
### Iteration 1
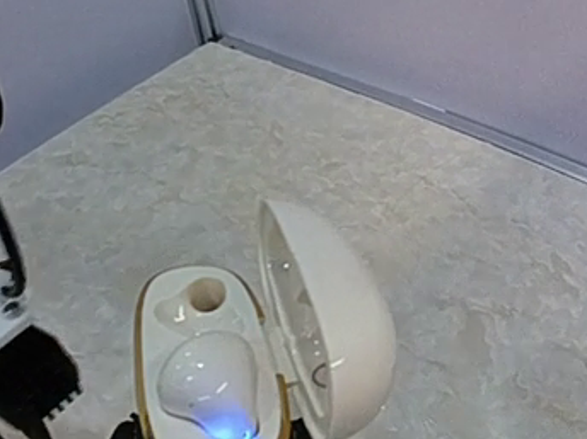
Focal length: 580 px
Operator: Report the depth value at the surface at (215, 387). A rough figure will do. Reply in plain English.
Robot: The distance between the lens and the surface at (215, 387) is 0.08 m.
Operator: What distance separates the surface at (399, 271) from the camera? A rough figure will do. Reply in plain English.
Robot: In this image, the depth of the surface at (399, 271) is roughly 0.49 m.
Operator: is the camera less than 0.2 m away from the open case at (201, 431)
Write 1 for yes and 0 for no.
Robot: 1
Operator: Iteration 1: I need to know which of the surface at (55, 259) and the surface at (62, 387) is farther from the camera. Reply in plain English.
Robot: Of the pair the surface at (55, 259) and the surface at (62, 387), the one farther out is the surface at (55, 259).

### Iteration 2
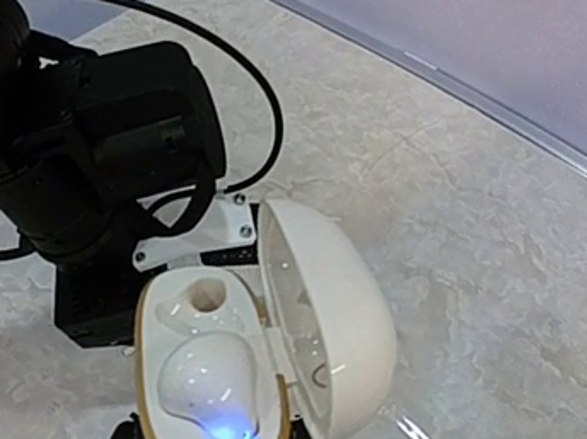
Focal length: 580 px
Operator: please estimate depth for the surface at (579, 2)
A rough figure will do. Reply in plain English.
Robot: Looking through the camera, the surface at (579, 2) is about 0.45 m away.
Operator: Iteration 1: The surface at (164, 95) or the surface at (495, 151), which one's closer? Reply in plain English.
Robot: Of the surface at (164, 95) and the surface at (495, 151), the one nearer the lens is the surface at (495, 151).
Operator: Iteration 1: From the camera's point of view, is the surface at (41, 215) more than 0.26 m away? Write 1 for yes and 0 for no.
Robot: 1
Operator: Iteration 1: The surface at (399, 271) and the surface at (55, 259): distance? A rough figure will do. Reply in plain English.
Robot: As the crow flies, the surface at (399, 271) to the surface at (55, 259) is 0.33 m.
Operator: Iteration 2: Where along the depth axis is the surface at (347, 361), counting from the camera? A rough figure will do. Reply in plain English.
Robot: From the lens, the surface at (347, 361) is about 0.08 m away.
